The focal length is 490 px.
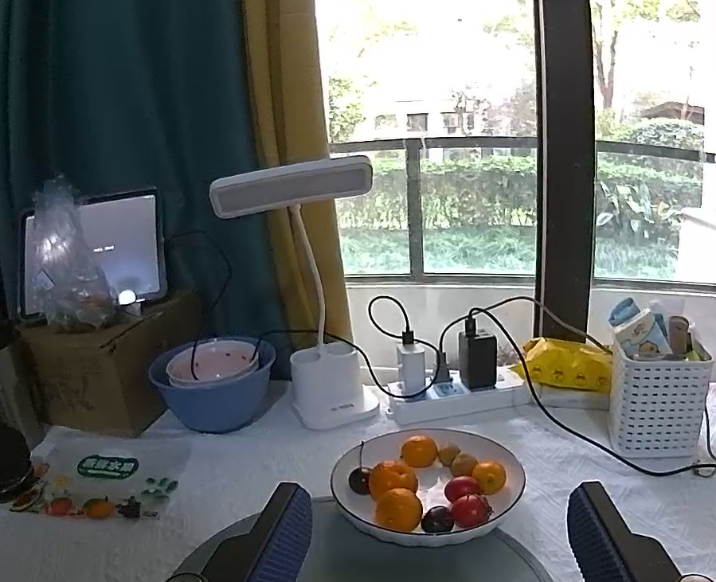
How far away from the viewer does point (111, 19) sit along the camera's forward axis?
59.5 cm

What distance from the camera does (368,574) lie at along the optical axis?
13.34 inches

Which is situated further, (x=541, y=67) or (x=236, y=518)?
(x=541, y=67)

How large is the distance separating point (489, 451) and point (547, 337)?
0.228 m

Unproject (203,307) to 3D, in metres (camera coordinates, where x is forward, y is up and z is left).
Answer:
(0.748, -0.021, 0.244)

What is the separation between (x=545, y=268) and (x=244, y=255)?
41.2 cm

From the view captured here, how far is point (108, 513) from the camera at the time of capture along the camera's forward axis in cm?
42.4

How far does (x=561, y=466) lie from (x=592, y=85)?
0.476 metres

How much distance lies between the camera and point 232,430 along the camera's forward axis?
0.579m

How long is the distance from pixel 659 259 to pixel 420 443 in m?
1.976

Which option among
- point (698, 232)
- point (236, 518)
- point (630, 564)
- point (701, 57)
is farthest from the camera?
point (698, 232)

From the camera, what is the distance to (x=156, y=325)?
629 mm

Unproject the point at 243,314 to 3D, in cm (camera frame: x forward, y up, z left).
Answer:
(71.0, -3.1, 16.9)

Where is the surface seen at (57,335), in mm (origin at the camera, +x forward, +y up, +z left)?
(592, -45, 423)

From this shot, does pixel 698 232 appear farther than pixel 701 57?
Yes

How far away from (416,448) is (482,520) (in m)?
0.123

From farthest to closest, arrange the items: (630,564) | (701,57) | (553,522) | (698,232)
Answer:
(698,232), (701,57), (553,522), (630,564)

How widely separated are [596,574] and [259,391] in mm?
534

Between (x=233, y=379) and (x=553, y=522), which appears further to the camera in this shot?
(x=233, y=379)

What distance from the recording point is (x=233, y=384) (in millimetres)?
542

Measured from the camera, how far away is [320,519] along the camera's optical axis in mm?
411

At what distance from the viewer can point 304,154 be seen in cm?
56.2

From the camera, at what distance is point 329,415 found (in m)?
0.585
